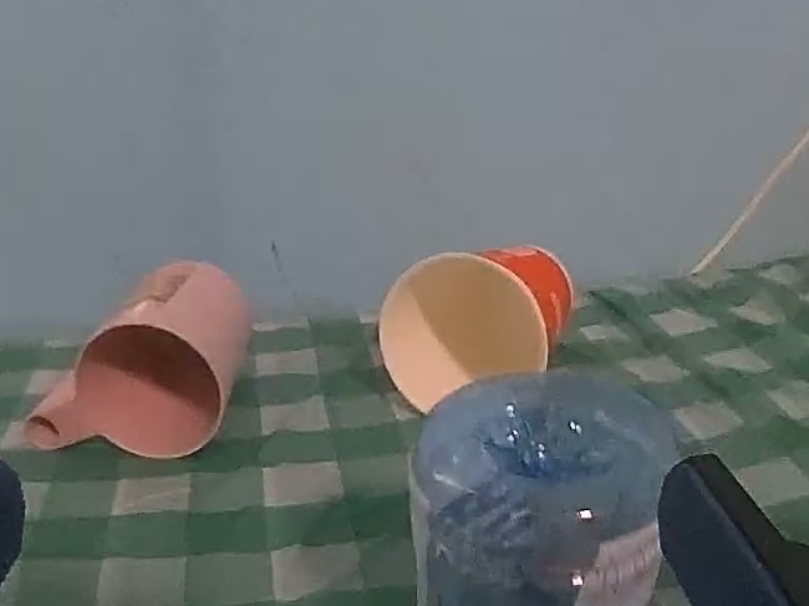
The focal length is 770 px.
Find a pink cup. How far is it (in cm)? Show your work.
Pixel: (162, 377)
Edge pixels: (95, 332), (218, 431)
Size in the image = √((218 − 95)² + (431 − 332)²) = 158 px
Physical size ≈ 7.6 cm
Depth = focal length × physical size / size in the image = 770 × 7.6 / 158 = 37.0 cm
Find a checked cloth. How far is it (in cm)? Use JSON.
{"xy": [217, 590], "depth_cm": 27.0}
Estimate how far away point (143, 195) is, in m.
0.47
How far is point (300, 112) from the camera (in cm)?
46.9
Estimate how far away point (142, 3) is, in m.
0.44
